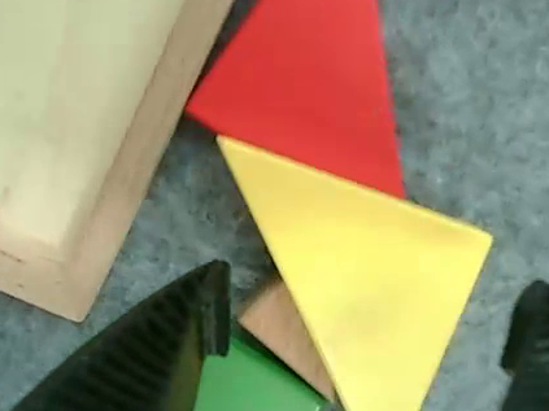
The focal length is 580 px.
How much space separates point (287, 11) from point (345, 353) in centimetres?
8.1

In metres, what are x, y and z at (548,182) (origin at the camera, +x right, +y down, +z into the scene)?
(0.071, -0.006, 0.152)

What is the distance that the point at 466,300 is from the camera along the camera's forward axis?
142 millimetres

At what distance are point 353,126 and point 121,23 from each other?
5.8 cm

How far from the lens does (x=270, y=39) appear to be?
0.429 feet

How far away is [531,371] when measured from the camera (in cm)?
9.2

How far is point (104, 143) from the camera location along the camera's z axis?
0.136 m

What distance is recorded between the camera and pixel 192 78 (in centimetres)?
13.4

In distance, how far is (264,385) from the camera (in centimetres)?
14.8

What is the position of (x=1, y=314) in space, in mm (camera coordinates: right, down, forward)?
(-68, 27, 148)

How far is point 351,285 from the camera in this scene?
138 millimetres

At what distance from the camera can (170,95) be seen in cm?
13.4

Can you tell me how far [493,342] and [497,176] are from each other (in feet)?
0.147

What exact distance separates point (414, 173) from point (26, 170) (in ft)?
0.311
